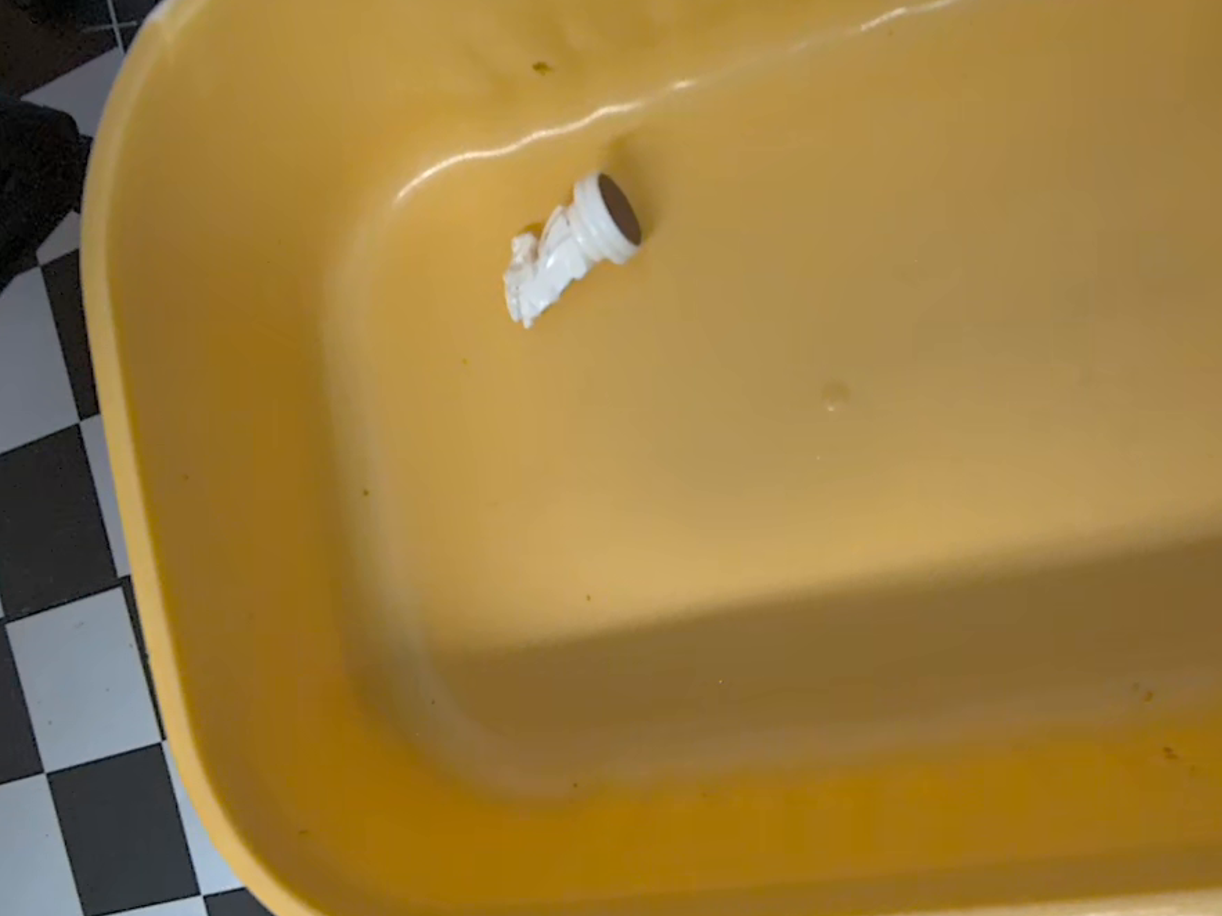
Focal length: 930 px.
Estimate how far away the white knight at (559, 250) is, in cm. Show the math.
Physical size ≈ 3.1 cm
Endpoints: (505, 286), (627, 205)
Size in pixels = √((627 - 505)² + (286 - 205)²) = 146 px
Depth = focal length · physical size / size in pixels = 930 · 3.1 / 146 = 19.7 cm
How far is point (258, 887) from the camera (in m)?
0.162
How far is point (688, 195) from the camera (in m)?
0.195
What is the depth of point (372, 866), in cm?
17.4
